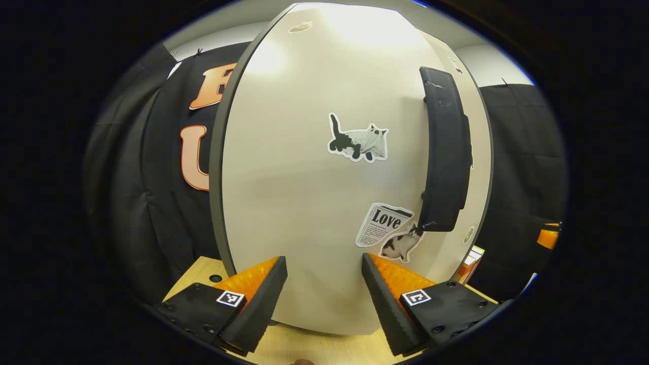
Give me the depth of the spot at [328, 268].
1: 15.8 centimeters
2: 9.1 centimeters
1
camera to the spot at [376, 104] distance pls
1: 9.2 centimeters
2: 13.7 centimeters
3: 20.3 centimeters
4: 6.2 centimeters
2
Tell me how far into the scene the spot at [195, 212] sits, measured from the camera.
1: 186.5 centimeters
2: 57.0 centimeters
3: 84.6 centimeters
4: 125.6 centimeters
2
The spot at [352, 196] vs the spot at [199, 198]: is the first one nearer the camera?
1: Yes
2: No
1
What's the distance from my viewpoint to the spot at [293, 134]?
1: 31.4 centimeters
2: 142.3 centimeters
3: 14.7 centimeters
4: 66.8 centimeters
3
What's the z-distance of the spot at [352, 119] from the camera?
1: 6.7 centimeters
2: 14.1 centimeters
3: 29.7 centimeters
2
